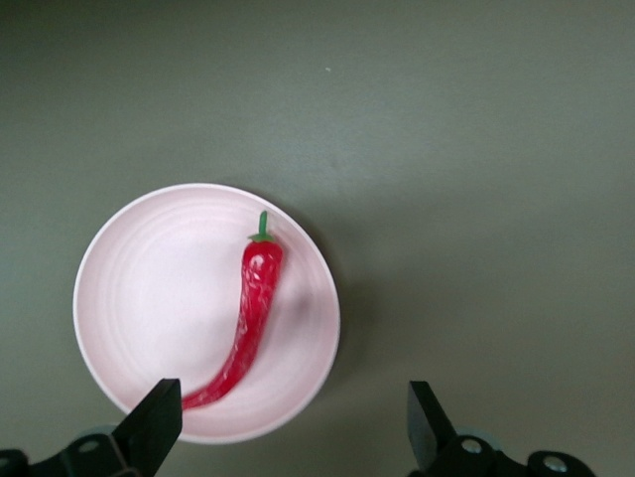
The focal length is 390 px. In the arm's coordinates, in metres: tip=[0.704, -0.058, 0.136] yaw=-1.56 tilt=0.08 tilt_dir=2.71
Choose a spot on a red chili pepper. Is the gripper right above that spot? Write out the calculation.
Red chili pepper: pixel (253, 309)
Where the gripper would land: (313, 297)
Gap right in the image ≈ -0.044 m
Gap up in the image ≈ -0.006 m
Image right, in the arm's axes = (cos(yaw), sin(yaw)) = (cos(-1.56), sin(-1.56)) = (0.011, -1.000)
Image up, in the arm's axes = (-sin(yaw), cos(yaw)) = (1.000, 0.011)
Move = gap right · image right + gap up · image up = -0.044 · (0.011, -1.000) + (-0.006) · (1.000, 0.011) = (-0.006, 0.044) m
Goal = tip + move = (0.704, -0.058) + (-0.006, 0.044) = (0.698, -0.014) m
Distance to move = √((-0.006)² + 0.044²) = 0.044 m
Lined up (within 0.02 m)? 0.044 ≥ 0.02, so no
